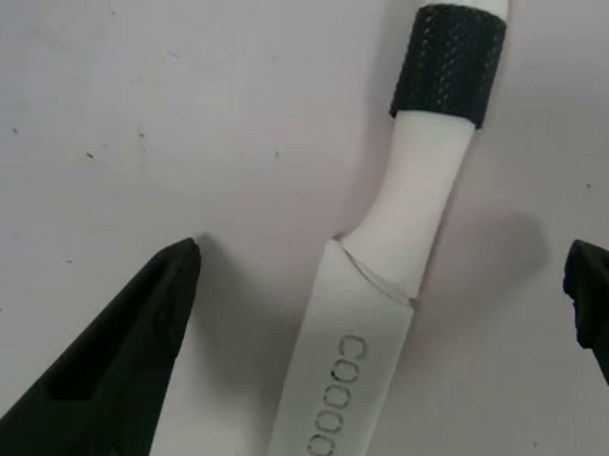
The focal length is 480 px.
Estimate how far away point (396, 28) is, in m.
0.11
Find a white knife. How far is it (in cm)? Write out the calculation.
Position in the image: (359, 313)
Opposite edges: (330, 243), (422, 275)
Size in the image = √((422 - 330)² + (275 - 243)²) = 97 px
Physical size ≈ 2.4 cm
Distance = focal length · physical size / size in the image = 480 · 2.4 / 97 = 11.9 cm
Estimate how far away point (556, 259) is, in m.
0.13
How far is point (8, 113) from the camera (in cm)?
10.8
